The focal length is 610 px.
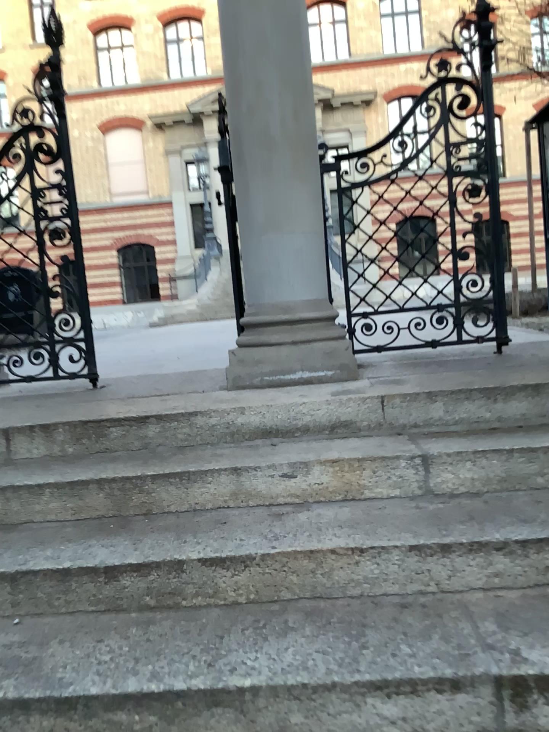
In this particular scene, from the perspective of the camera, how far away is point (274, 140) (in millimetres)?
2592

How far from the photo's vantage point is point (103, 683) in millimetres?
1261

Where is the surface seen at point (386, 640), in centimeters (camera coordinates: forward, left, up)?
(131, -24, -61)

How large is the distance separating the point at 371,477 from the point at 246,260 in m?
1.30

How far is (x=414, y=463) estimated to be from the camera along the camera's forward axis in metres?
1.80

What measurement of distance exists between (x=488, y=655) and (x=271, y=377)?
1.49 m

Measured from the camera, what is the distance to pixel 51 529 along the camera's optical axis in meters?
1.81

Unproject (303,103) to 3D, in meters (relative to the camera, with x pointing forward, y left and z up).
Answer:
(2.62, -0.13, 1.10)

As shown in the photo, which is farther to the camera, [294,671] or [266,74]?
[266,74]

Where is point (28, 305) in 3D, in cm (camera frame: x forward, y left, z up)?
(332, 134, 28)

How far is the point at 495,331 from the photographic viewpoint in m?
3.13

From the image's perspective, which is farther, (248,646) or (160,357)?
(160,357)

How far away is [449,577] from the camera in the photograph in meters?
1.48

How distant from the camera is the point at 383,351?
10.9 ft

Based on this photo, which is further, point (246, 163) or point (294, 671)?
point (246, 163)

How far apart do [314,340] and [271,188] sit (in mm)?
678

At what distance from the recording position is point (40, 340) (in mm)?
3398

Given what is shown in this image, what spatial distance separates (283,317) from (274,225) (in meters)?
0.40

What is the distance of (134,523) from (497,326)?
84.4 inches

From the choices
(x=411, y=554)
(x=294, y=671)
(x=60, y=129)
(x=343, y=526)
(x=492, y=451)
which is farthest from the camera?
(x=60, y=129)

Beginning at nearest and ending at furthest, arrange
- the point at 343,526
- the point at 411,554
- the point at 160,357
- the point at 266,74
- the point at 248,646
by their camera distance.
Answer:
1. the point at 248,646
2. the point at 411,554
3. the point at 343,526
4. the point at 266,74
5. the point at 160,357

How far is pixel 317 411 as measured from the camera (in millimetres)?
2146

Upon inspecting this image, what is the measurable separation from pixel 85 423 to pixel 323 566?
1.18 m
